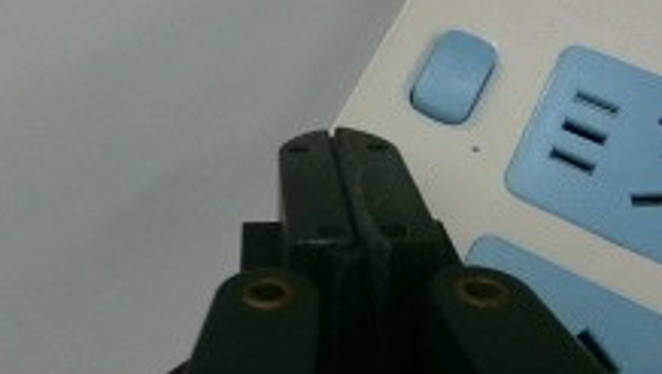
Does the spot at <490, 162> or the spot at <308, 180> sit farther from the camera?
spot at <490, 162>
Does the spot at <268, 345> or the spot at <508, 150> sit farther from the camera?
spot at <508, 150>
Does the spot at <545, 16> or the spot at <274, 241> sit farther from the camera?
spot at <545, 16>
